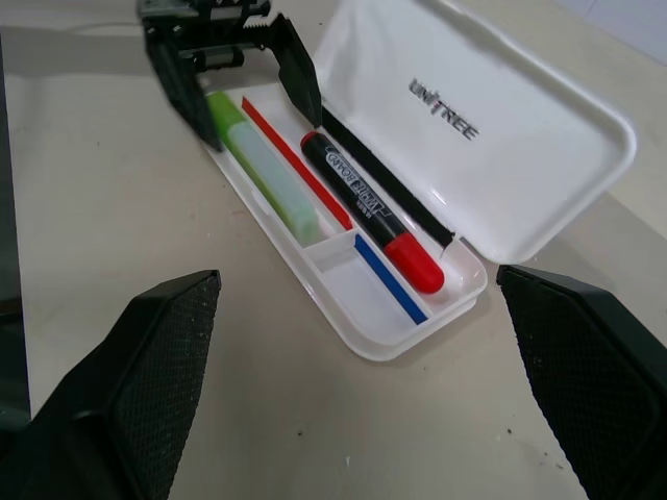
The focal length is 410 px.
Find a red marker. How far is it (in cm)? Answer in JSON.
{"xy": [397, 242], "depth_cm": 23.3}
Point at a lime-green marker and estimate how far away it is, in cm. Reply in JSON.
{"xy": [244, 143], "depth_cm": 25.8}
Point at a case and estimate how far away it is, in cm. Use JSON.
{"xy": [496, 141], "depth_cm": 24.6}
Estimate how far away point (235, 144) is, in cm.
25.8
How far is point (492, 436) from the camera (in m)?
0.18
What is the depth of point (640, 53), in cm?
54.5
